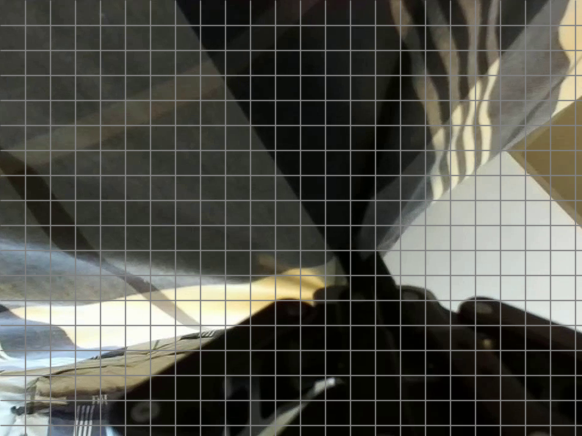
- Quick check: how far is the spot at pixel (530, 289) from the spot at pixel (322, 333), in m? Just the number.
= 1.157
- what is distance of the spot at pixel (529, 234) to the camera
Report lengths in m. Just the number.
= 1.109
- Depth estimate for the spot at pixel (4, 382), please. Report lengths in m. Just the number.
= 0.990
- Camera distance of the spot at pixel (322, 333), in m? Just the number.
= 0.121
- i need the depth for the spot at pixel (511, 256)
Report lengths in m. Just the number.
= 1.132
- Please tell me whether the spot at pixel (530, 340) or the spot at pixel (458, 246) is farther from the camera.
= spot at pixel (458, 246)
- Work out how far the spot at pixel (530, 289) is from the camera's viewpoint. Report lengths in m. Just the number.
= 1.111
